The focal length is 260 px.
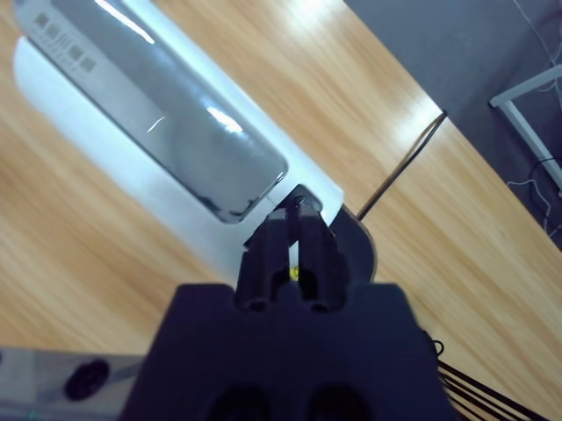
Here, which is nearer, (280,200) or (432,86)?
(280,200)

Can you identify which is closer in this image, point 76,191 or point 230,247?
point 230,247

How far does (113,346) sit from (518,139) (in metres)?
1.981

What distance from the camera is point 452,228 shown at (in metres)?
0.430

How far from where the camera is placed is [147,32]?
0.139 meters

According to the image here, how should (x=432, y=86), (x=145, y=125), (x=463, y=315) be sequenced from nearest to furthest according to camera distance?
(x=145, y=125) < (x=463, y=315) < (x=432, y=86)

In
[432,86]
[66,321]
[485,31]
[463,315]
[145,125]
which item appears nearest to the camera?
[145,125]

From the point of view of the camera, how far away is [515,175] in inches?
55.92

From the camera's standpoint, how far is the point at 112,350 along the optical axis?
31.3 cm

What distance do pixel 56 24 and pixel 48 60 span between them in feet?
0.060

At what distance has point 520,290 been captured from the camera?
1.484ft

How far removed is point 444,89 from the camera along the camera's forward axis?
4.436ft

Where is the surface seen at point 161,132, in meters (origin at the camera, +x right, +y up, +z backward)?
(-0.066, 0.048, -0.136)

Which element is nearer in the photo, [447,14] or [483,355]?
[483,355]

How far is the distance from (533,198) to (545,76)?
2.130ft

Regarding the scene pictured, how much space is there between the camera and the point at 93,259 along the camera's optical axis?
1.032 ft

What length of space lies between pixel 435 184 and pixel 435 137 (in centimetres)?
8.0

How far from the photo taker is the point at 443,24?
1374 mm

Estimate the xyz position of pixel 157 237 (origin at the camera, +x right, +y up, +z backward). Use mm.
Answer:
(-167, -18, -332)

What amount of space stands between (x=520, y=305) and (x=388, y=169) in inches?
13.48

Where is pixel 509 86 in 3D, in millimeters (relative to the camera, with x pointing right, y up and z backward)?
(1262, 782, -1450)

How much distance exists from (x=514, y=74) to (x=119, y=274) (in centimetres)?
211.0

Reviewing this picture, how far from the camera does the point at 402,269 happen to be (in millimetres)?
406
